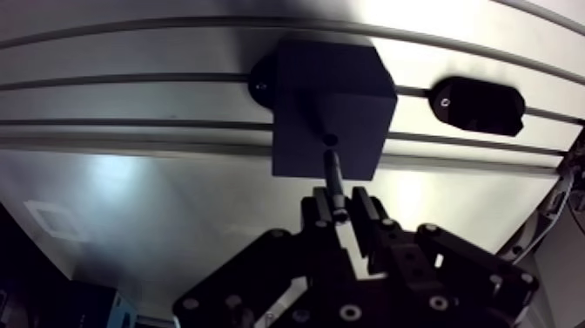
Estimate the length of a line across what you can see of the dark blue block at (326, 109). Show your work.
Real size ≈ 7.3 cm
Opposite edges: (274, 107), (392, 113)
Size in the image = √((392 − 274)² + (113 − 107)²) = 118 px
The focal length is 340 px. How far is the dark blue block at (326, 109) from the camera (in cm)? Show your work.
Depth = focal length × real size / size in the image = 340 × 7.3 / 118 = 21.0 cm
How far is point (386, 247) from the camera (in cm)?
11.7
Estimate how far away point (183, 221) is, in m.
0.399
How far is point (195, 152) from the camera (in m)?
0.314
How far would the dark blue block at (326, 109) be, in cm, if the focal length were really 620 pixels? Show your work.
Depth = focal length × real size / size in the image = 620 × 7.3 / 118 = 38.4 cm
